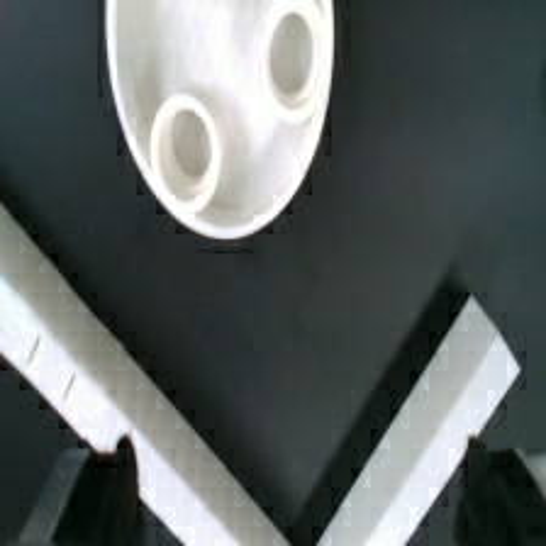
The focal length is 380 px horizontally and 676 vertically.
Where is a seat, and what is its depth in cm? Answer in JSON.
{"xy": [176, 54], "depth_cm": 19.7}
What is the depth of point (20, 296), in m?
0.19
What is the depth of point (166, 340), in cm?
23.4
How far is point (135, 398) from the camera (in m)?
0.22
